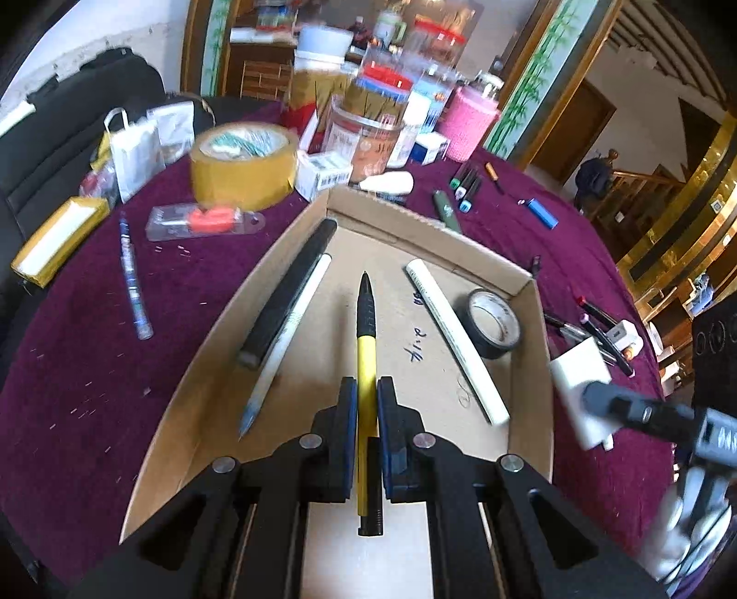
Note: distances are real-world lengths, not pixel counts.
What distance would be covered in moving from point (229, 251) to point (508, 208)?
0.429m

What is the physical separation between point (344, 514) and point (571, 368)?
0.145 meters

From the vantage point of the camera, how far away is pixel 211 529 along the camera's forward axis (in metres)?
0.041

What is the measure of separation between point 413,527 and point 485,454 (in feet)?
0.232

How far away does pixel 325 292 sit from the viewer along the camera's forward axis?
206mm

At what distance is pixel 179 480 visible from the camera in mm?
108

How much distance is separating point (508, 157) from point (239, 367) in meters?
1.526

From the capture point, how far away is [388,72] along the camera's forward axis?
0.210 metres

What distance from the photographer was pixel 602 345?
28.6 centimetres

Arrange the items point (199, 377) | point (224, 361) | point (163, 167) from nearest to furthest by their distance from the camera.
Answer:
1. point (199, 377)
2. point (224, 361)
3. point (163, 167)

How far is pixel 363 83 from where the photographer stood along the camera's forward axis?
0.211 metres

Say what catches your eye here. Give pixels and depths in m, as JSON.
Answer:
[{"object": "yellow tape roll", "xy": [244, 161], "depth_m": 0.197}, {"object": "cardboard tray", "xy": [529, 383], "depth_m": 0.183}, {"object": "black marker", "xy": [287, 295], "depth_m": 0.183}, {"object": "pink cup", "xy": [469, 124], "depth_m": 0.394}, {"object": "black tape roll", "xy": [492, 323], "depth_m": 0.224}, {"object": "thin white pen", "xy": [285, 341], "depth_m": 0.173}]

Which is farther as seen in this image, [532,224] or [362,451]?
[532,224]

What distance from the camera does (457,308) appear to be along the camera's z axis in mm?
230

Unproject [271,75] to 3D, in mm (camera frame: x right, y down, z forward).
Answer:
(-414, -1025, 868)

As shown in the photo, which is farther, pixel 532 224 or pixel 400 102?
pixel 532 224

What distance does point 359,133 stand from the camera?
248 millimetres

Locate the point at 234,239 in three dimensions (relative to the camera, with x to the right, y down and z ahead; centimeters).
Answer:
(-11.0, -5.9, 21.3)
